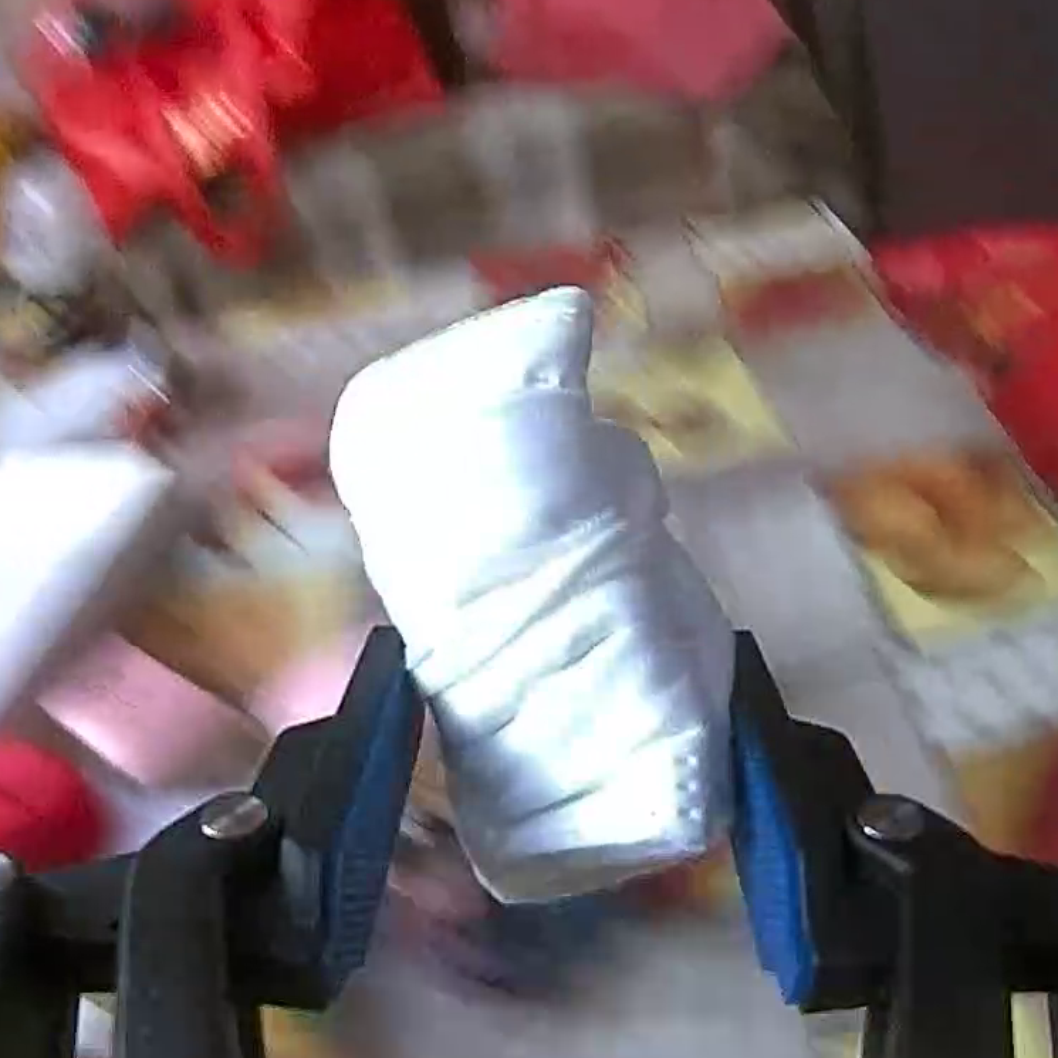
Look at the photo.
<question>need width of the rolled white cloth
In cm, please.</question>
<answer>3.9cm</answer>
